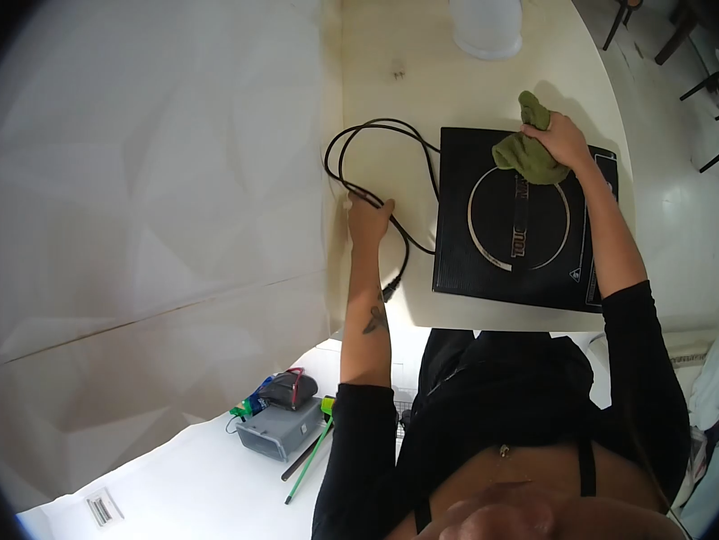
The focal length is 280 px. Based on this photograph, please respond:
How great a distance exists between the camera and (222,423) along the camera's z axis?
153.5 cm

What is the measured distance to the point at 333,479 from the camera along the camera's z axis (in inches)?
10.09

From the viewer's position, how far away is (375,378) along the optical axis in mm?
373

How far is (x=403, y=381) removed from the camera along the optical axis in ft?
4.894

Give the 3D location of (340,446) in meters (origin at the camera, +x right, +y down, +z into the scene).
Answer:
(-0.025, 0.220, 0.295)

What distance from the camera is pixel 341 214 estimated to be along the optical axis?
527 millimetres

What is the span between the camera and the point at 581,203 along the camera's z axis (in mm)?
313

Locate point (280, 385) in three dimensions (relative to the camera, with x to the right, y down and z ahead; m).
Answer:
(-0.534, 0.771, 1.685)

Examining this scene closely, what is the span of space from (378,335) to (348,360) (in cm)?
5.7

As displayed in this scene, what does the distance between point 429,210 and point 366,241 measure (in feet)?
0.484

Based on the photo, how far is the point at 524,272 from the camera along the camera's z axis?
0.373 meters

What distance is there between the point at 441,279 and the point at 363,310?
0.138 metres

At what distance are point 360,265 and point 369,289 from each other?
0.042m

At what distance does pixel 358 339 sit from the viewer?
0.384 metres

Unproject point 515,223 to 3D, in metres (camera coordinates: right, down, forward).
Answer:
(0.236, -0.072, 0.369)

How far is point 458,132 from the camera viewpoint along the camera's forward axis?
1.276 feet
